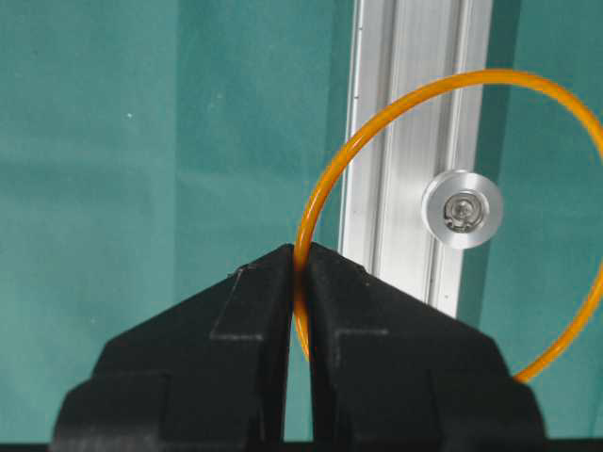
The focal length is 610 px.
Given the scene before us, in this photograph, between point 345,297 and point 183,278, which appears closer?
point 345,297

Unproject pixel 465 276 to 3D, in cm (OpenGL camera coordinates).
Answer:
(9.1, -2.2, -33.1)

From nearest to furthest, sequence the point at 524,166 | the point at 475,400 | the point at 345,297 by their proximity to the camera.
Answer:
the point at 475,400, the point at 345,297, the point at 524,166

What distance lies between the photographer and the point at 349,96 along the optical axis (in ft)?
0.953

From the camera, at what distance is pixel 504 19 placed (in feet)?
0.962

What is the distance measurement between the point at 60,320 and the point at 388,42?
0.222 meters

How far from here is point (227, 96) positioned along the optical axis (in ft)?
0.988

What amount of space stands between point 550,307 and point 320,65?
18.3 cm

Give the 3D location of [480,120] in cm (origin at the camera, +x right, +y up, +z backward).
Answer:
(9.1, 5.8, -30.5)

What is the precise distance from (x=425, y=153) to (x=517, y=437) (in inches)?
8.94

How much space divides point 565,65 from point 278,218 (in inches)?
6.38

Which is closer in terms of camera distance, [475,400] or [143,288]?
[475,400]

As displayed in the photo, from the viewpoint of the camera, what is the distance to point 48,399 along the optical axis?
34.6 centimetres

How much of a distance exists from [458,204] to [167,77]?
0.498ft

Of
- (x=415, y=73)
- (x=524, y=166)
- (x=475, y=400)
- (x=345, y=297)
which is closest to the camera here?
(x=475, y=400)

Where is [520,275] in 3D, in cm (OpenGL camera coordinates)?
(12.1, -2.2, -33.3)

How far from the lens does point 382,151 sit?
0.284 meters

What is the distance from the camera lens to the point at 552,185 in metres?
0.319

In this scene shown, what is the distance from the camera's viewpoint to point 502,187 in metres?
0.318

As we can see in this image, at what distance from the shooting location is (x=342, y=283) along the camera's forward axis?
0.113 meters

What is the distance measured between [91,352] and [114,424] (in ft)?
0.955

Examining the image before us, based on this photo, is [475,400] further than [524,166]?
No

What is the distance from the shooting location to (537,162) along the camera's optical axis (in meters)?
0.315
